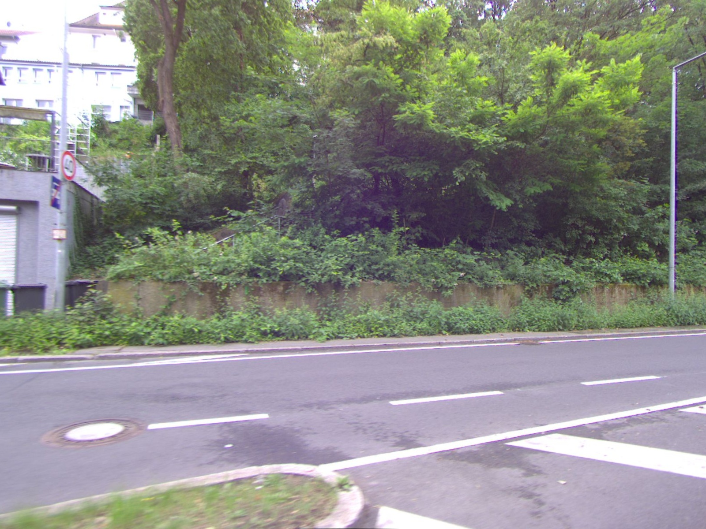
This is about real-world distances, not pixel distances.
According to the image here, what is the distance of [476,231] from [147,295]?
1268 cm

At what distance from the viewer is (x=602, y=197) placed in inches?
629

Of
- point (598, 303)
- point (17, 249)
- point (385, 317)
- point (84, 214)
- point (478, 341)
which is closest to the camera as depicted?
point (478, 341)

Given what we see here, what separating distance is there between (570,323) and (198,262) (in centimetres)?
1007

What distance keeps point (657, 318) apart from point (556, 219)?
4.76m

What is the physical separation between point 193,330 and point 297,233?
4348mm

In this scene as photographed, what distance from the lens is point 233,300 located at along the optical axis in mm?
9766

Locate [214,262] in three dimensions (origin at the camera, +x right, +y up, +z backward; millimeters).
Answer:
(-3368, 46, -10479)

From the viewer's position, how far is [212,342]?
8.80 metres

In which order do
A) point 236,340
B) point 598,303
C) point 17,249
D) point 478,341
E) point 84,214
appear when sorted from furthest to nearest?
point 84,214 > point 598,303 > point 17,249 > point 478,341 > point 236,340

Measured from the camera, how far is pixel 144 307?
356 inches

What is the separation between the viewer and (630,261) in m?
15.1

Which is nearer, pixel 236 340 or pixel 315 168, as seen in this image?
pixel 236 340

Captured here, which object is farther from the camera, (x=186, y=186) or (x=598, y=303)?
(x=186, y=186)

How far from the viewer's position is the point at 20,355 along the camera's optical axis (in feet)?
24.4

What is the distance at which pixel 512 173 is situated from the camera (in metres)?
14.0

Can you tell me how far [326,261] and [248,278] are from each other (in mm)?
1927

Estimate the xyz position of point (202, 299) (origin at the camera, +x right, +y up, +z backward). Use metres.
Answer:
(-3.31, -0.75, -9.52)

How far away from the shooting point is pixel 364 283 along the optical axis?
36.2ft

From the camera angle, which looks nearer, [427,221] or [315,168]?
[315,168]

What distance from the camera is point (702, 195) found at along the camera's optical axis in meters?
18.5

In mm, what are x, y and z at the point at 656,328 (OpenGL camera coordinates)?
(8331, -1702, -12049)

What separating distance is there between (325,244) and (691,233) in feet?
54.6
